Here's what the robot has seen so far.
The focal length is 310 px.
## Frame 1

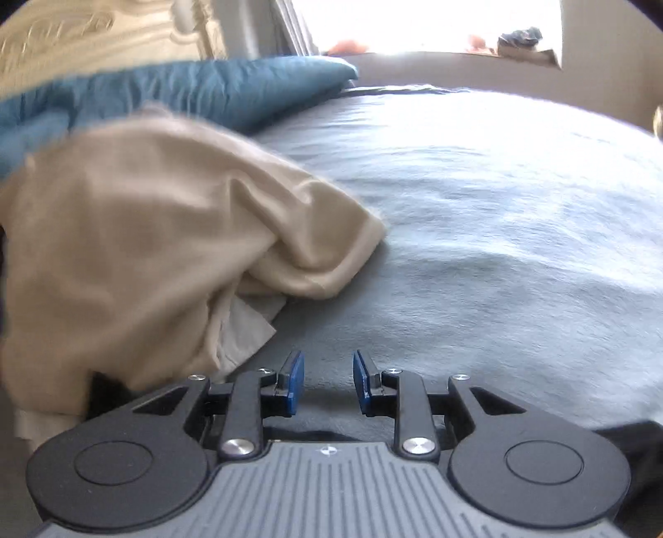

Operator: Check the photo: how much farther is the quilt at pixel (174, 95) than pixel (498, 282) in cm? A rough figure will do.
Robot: 28 centimetres
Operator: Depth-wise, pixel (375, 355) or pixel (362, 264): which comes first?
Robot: Pixel (375, 355)
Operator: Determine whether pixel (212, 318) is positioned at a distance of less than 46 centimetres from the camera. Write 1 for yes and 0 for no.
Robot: 1
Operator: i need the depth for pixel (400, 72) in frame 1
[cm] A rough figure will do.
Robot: 142 centimetres
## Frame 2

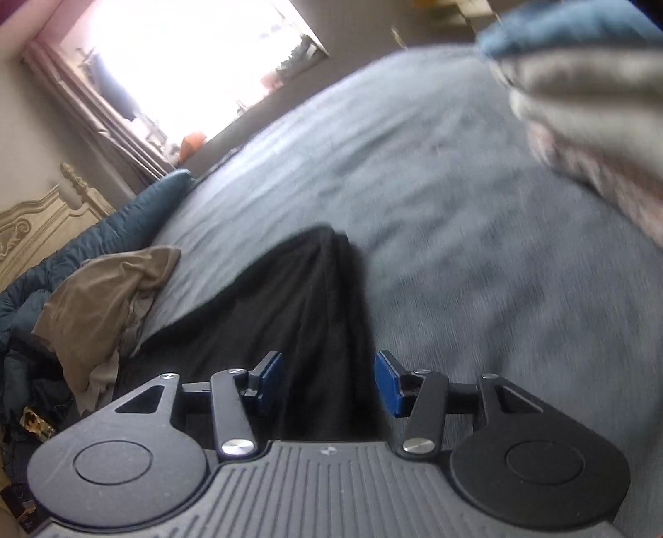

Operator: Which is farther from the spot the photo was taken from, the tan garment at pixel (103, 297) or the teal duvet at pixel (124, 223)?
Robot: The teal duvet
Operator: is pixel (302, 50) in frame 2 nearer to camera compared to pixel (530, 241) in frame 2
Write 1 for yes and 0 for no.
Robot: 0
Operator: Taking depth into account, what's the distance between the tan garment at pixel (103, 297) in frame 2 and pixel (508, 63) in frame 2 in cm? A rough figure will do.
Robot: 80 centimetres
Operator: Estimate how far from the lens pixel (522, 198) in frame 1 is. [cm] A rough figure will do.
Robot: 31 centimetres
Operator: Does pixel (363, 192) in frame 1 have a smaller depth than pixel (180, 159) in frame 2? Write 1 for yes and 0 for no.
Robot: 1
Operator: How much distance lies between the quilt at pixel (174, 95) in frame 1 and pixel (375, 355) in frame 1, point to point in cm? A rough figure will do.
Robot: 66 centimetres
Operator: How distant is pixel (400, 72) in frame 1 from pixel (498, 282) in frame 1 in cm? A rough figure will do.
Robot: 171 centimetres
